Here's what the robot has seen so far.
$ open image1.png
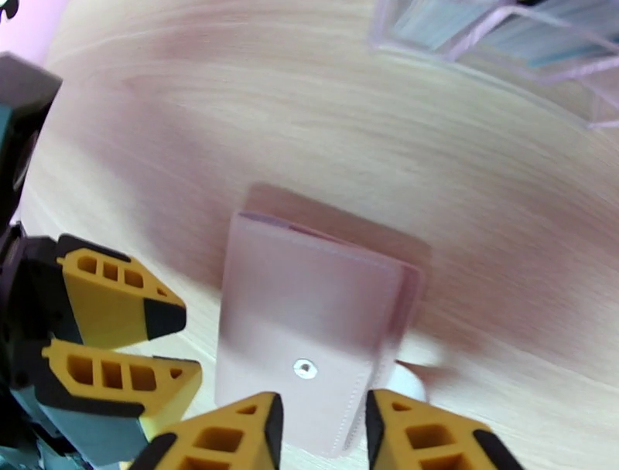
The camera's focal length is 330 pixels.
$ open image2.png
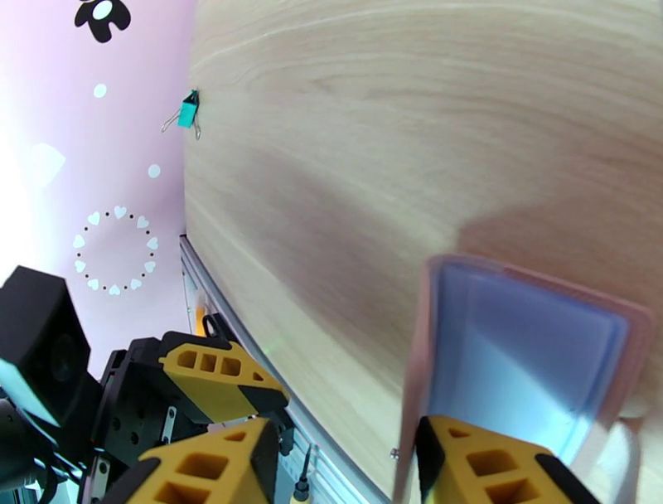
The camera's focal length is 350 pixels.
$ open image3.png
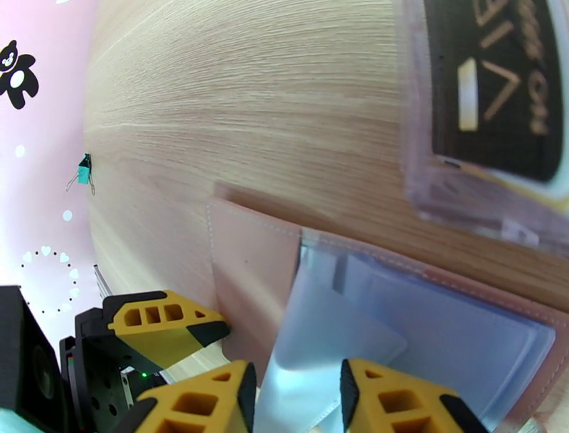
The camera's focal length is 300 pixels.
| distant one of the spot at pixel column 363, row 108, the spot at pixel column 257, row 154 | the spot at pixel column 257, row 154 |
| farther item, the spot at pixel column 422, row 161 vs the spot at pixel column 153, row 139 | the spot at pixel column 153, row 139 |
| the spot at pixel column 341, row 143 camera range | 3.6 inches |
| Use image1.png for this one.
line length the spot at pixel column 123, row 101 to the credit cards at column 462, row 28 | 8.3 inches |
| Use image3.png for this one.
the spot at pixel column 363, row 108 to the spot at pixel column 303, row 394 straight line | 4.6 inches |
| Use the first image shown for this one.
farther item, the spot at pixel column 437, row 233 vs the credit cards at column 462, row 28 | the spot at pixel column 437, row 233 |
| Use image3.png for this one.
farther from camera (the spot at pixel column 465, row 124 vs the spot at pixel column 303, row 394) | the spot at pixel column 303, row 394 |
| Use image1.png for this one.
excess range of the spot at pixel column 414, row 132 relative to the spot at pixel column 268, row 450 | 1.6 inches |
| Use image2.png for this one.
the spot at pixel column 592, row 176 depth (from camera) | 3.1 inches |
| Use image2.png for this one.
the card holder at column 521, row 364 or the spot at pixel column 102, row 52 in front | the card holder at column 521, row 364 |
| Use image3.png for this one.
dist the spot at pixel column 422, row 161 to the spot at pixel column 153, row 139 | 6.8 inches |
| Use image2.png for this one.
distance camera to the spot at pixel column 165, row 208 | 20.9 inches |
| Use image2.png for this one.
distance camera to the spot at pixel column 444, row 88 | 4.5 inches |
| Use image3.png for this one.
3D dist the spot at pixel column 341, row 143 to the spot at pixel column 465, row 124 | 1.6 inches |
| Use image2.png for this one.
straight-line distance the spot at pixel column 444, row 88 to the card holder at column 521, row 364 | 4.1 inches |
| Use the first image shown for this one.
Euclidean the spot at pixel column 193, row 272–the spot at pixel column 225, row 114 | 3.3 inches |
